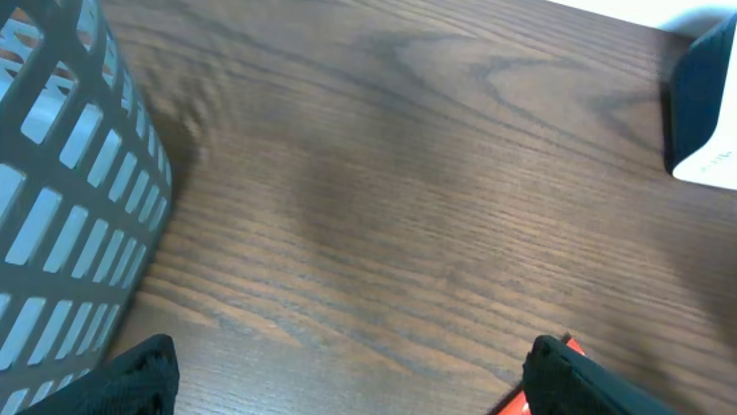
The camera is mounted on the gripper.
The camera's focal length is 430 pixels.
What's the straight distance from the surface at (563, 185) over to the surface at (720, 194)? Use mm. 141 mm
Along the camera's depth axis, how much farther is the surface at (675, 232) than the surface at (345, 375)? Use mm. 65 mm
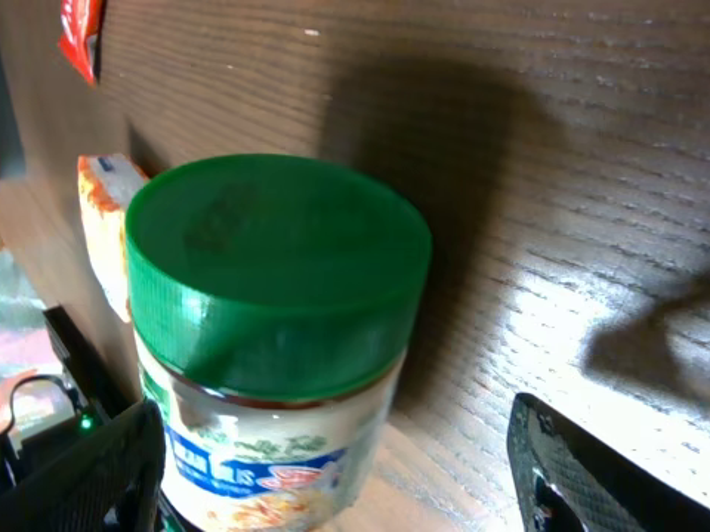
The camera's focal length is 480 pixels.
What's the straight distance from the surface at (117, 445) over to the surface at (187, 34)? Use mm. 153 mm
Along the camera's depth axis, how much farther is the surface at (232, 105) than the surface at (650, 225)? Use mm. 80 mm
